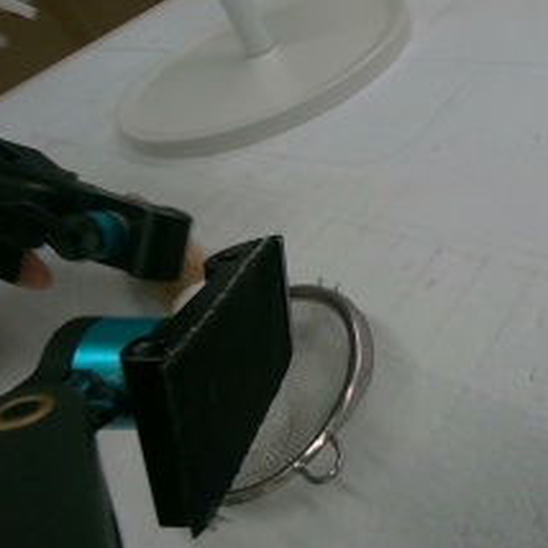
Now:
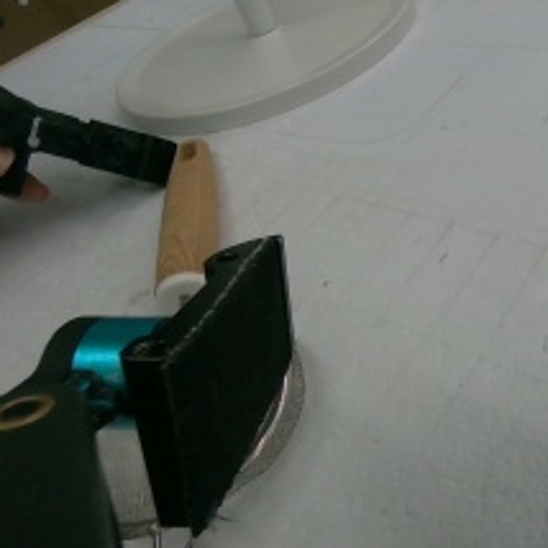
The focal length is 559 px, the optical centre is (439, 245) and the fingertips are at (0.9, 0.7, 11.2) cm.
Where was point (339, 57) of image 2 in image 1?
[333, 77]
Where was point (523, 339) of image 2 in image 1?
[510, 369]
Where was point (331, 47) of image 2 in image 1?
[326, 67]
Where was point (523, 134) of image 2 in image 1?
[515, 153]
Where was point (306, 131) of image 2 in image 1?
[300, 153]
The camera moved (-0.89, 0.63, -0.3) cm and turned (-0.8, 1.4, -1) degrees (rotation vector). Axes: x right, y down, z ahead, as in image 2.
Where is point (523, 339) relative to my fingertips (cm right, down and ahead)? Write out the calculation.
Same point in image 1: (510, 369)
Lens distortion: small
Without the rotation = (510, 369) rotated by (0.8, -1.4, 1) degrees = (494, 362)
Shift in x = 494 - 523 = -29 px
Pixels from centre = 494 - 439 = 55 px
Depth = (focal length * move right - pixels from centre * move ahead) / shift = (559 * (-0.89) - 55 * (-0.3)) / (-29) = (-497.51 - (-16.5)) / (-29) = -481.01 / (-29) = 16.6 cm
Right of the camera = (x - centre x) * depth / focal length = (523 - 439) * 16.6 / 559 = 2.5 cm
Down from the camera = (y - centre y) * depth / focal length = (339 - 245) * 16.6 / 559 = 2.8 cm
Offset = (right, down, depth) - fingertips = (2.5, 2.8, 16.6) - (0.9, 0.7, 11.2) = (1.6, 2.1, 5.4) cm
Would closing now pinch that exact spot? no
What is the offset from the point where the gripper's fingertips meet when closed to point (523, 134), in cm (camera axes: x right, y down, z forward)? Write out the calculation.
Same point in image 1: (515, 153)
Lens distortion: small
Without the rotation = (515, 153) rotated by (0.8, -1.4, 1) degrees = (503, 146)
Shift in x = 503 - 523 = -20 px
Pixels from centre = 503 - 439 = 64 px
Depth = (focal length * move right - pixels from centre * move ahead) / shift = (559 * (-0.89) - 64 * (-0.3)) / (-20) = (-497.51 - (-19.2)) / (-20) = -478.31 / (-20) = 23.9 cm
Right of the camera = (x - centre x) * depth / focal length = (523 - 439) * 23.9 / 559 = 3.6 cm
Down from the camera = (y - centre y) * depth / focal length = (134 - 245) * 23.9 / 559 = -4.7 cm
Offset = (right, down, depth) - fingertips = (3.6, -4.7, 23.9) - (0.9, 0.7, 11.2) = (2.7, -5.4, 12.7) cm
Would closing now pinch that exact spot? no
